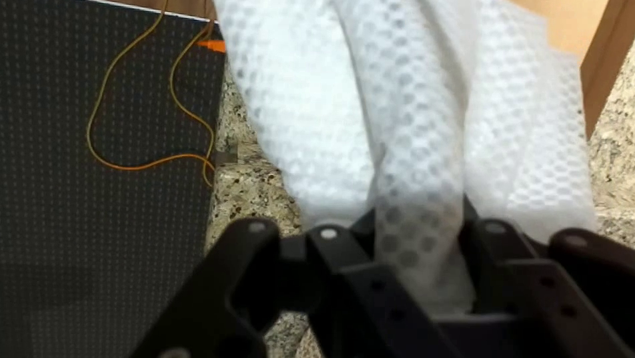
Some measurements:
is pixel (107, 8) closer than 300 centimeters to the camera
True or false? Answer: True
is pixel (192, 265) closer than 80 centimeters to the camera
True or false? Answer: False
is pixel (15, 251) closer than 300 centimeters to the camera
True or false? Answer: True
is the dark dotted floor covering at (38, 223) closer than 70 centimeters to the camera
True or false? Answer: False
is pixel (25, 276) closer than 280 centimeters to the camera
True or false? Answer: True
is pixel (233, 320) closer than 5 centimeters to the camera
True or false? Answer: False
